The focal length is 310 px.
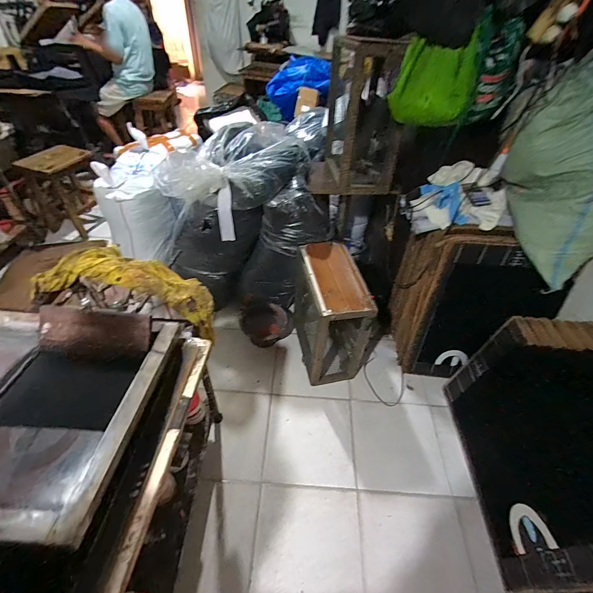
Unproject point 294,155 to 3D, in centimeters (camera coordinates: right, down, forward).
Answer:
(-1.2, -67.6, 148.7)

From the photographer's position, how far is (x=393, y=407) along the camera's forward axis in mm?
1516

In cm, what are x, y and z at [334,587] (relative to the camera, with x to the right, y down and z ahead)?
(13.4, 102.4, 108.8)

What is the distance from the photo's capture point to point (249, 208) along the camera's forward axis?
4.885 feet

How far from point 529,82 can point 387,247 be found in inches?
37.23

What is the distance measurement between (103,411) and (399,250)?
1.579 m

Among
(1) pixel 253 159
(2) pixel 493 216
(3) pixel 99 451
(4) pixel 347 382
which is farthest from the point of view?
(4) pixel 347 382

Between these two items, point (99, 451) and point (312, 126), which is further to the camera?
point (312, 126)

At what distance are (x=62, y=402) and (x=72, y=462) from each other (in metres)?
0.189

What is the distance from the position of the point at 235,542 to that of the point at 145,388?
86.4cm

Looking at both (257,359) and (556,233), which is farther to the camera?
(257,359)

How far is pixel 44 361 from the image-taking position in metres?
0.743

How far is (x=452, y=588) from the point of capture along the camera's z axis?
1089mm

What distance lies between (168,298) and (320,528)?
1.055 meters

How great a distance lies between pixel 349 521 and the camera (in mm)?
1217

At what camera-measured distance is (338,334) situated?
170.8 centimetres

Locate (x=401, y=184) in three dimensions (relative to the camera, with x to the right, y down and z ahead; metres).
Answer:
(0.498, -0.533, 1.469)

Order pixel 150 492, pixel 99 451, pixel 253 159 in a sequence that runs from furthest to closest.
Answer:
pixel 253 159 > pixel 150 492 > pixel 99 451

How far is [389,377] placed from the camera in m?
1.699

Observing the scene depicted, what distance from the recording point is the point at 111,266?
951mm

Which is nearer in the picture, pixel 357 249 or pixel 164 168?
pixel 164 168

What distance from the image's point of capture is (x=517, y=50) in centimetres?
95.4

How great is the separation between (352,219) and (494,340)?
1160mm
